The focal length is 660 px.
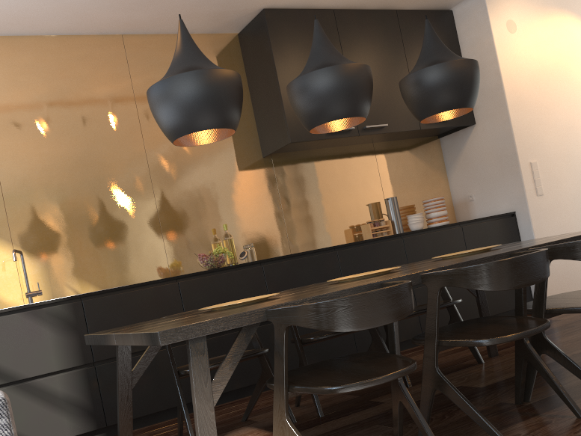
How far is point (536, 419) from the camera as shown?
2645 millimetres

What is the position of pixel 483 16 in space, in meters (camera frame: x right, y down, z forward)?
(1.65, -1.72, 5.91)

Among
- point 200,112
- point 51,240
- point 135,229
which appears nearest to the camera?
point 200,112

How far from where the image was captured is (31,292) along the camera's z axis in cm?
431

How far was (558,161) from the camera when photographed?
6.01 meters

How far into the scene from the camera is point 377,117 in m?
5.57

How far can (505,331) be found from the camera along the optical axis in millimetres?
2541

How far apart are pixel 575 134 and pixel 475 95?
3.16 meters

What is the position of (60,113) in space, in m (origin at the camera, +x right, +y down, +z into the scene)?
(-1.65, -0.75, 4.76)

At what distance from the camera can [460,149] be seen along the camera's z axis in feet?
20.7

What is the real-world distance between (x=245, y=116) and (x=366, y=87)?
8.28 feet

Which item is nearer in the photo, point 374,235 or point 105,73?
point 105,73

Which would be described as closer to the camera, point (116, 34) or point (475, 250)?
point (475, 250)

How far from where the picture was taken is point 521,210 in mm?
5797

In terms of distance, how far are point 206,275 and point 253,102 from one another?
70.4 inches

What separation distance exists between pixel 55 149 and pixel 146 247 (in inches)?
37.5

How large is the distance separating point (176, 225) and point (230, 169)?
2.20ft

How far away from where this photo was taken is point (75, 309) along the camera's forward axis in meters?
3.89

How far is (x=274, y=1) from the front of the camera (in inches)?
202

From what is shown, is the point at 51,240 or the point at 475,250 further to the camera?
the point at 51,240

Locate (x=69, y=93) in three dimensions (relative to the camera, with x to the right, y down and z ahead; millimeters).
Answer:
(-1605, -901, 4816)

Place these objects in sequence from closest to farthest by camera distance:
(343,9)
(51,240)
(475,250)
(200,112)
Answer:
(200,112) < (475,250) < (51,240) < (343,9)

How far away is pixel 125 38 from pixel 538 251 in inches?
146
